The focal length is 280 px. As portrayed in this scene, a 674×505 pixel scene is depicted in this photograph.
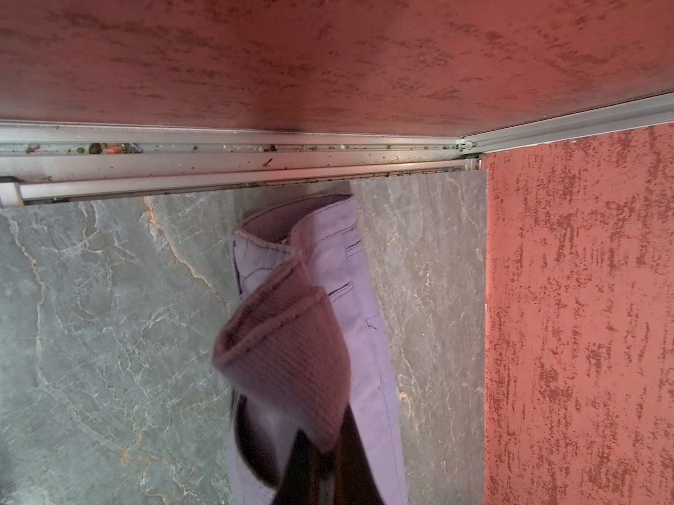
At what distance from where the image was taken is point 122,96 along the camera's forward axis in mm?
170

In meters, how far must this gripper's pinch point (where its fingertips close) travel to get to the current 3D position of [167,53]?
0.159

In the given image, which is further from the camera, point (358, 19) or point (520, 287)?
point (520, 287)

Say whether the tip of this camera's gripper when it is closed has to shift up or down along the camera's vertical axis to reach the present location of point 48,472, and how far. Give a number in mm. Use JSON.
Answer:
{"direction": "down", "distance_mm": 88}

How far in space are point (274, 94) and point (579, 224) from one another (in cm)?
52.9

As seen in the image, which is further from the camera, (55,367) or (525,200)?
(525,200)

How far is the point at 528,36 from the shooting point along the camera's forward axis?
15.5 cm

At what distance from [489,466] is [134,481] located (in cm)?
76.6

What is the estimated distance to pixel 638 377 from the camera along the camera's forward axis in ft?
1.514

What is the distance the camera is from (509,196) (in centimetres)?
55.4

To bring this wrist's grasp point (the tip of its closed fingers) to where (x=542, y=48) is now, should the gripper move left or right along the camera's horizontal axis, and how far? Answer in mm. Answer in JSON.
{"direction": "right", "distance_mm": 127}

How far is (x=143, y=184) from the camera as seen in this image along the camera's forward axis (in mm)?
218

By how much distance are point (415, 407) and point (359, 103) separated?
43.0cm

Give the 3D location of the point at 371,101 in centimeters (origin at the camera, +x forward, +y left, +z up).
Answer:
(24.2, -2.9, 12.0)

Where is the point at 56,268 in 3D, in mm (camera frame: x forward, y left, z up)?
(176, 182, -10)

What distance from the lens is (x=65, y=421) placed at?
0.609ft

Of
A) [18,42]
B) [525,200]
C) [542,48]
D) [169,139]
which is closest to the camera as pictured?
[18,42]

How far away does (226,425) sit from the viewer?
0.854 feet

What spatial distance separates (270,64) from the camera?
0.493ft

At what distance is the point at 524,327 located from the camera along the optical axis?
57.6cm

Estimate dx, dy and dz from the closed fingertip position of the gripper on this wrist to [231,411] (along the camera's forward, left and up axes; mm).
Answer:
(168, 95, -89)

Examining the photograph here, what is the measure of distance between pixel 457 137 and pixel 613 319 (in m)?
0.384

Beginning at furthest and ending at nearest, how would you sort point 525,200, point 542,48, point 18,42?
point 525,200, point 542,48, point 18,42

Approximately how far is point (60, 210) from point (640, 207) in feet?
2.187

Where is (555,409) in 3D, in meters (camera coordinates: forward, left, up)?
(0.561, -0.416, -0.281)

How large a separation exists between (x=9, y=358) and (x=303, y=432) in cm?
21.4

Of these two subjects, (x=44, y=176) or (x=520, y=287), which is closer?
(x=44, y=176)
